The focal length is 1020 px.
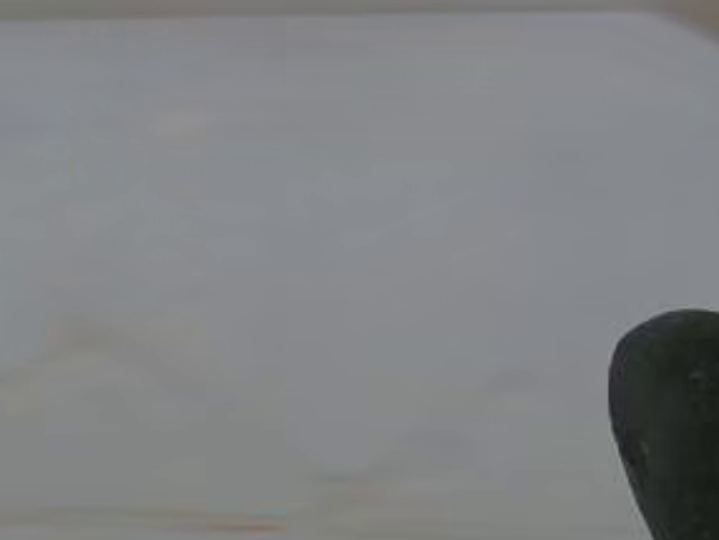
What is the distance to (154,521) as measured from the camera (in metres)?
0.254

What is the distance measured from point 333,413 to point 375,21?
651 mm

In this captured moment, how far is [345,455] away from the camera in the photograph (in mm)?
287

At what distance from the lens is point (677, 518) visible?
0.095m

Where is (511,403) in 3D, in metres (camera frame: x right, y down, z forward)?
(0.045, 0.040, 0.319)

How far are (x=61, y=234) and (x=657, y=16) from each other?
0.696m

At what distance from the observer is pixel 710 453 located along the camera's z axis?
90 millimetres

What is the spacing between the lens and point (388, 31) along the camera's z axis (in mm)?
866

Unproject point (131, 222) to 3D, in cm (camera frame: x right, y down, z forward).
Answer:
(-10.2, -2.2, 44.6)

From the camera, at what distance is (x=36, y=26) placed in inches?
34.77

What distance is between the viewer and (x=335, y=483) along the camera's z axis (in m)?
0.274

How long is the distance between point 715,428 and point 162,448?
0.214m

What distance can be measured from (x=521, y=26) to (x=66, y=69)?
0.380 meters

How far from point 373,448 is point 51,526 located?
9.3 centimetres

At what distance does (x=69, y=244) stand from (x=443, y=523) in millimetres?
223

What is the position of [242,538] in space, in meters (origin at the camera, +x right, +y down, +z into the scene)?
(-0.029, 0.067, 0.251)

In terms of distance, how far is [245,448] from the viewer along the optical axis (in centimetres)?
28.6

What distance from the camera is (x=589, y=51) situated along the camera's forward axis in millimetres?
812
